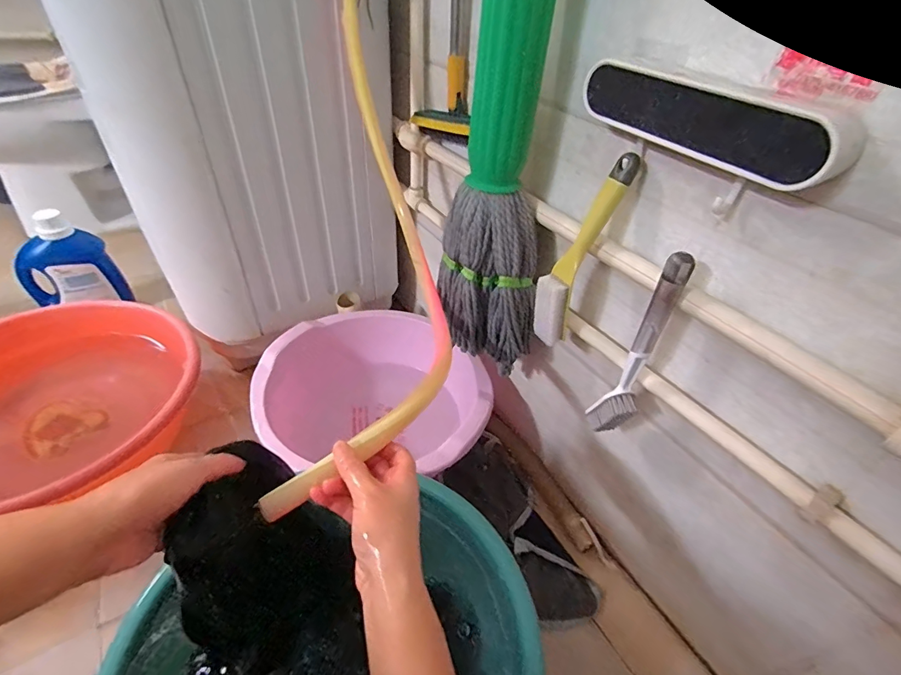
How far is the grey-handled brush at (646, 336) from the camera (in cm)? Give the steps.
Edge pixels: (693, 257), (599, 432)
Real size across the view ~ 21.2 cm
Size in pixels = sqrt((693 - 599)**2 + (432 - 257)**2) = 199 px
Focal length ~ 430 px
Depth = focal length * real size / size in pixels = 430 * 21.2 / 199 = 45.8 cm
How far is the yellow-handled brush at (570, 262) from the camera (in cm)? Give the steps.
Edge pixels: (626, 153), (539, 340)
Real size across the view ~ 23.4 cm
Size in pixels = sqrt((626 - 539)**2 + (340 - 153)**2) = 206 px
Depth = focal length * real size / size in pixels = 430 * 23.4 / 206 = 48.8 cm
